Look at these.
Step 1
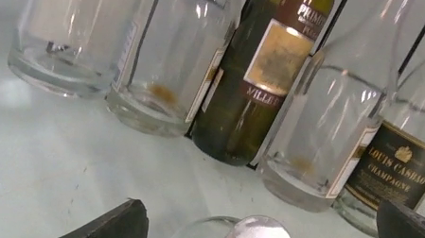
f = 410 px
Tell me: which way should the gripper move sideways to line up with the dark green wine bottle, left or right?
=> right
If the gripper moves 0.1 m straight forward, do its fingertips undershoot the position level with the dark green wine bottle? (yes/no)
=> yes
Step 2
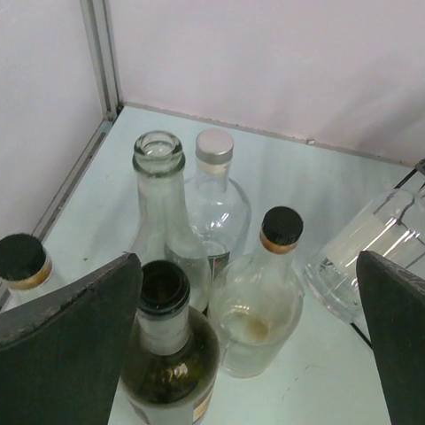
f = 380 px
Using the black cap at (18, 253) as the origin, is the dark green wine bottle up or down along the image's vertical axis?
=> down
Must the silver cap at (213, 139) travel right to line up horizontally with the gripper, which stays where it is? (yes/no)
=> yes
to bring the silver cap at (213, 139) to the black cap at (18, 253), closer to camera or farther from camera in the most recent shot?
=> closer
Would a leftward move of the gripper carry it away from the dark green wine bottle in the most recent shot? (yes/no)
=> no
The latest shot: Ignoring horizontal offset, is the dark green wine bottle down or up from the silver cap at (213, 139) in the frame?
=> down
